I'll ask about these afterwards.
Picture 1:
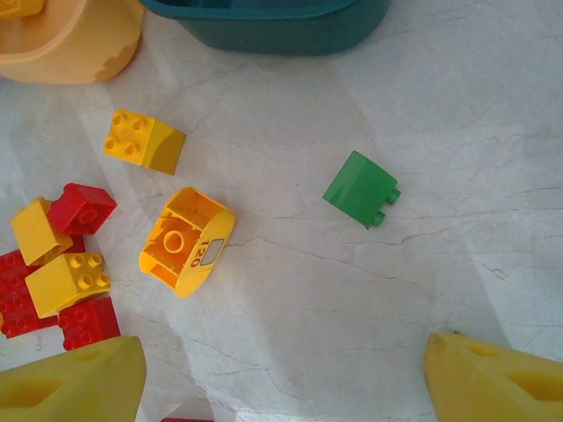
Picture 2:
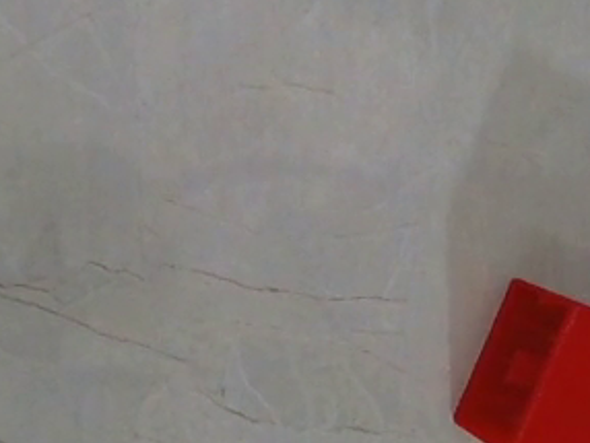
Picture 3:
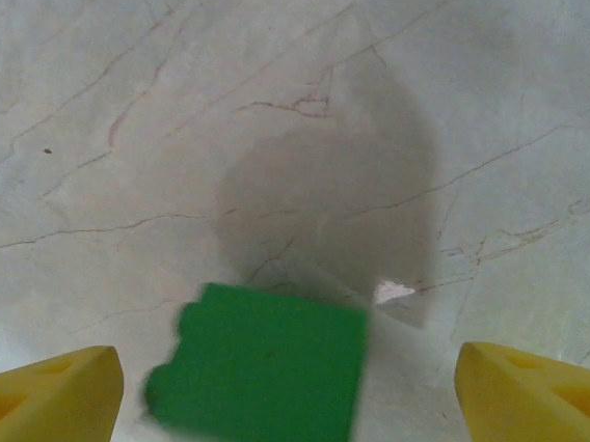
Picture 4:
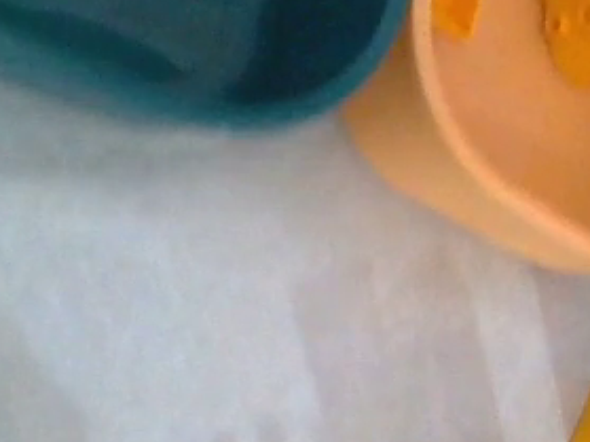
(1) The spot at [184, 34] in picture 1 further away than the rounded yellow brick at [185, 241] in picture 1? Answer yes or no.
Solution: yes
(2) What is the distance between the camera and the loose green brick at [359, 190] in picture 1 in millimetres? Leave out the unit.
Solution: 203
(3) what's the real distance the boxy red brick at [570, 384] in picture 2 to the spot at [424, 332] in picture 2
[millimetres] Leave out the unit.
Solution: 28
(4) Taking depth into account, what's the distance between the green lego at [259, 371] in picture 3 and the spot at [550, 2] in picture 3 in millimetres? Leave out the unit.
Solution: 87
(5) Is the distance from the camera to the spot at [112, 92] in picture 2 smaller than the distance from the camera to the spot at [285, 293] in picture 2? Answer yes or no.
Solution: yes
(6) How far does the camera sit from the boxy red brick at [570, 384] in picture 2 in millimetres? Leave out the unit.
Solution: 160
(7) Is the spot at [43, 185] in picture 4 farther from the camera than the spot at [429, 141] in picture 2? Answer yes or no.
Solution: yes
